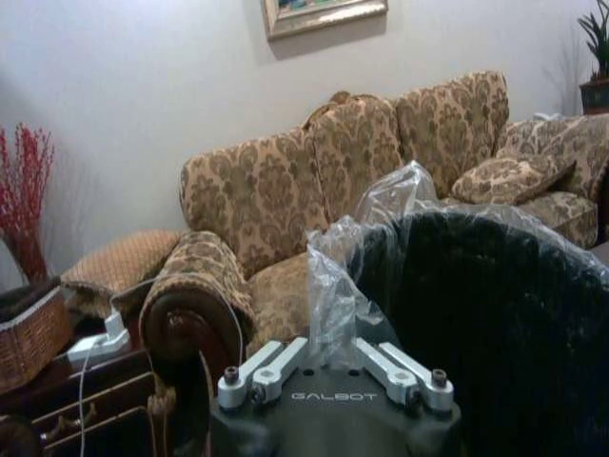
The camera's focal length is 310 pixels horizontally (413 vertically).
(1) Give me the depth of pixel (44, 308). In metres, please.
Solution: 1.2
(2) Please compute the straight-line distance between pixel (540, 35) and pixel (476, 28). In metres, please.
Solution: 0.6
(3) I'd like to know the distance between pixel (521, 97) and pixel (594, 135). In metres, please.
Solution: 1.1
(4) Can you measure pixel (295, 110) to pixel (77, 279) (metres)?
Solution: 1.4
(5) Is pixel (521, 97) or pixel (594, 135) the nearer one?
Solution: pixel (594, 135)
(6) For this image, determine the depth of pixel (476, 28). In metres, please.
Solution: 2.2
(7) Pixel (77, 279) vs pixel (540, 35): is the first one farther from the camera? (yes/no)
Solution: no
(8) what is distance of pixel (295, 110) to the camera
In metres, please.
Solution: 2.0
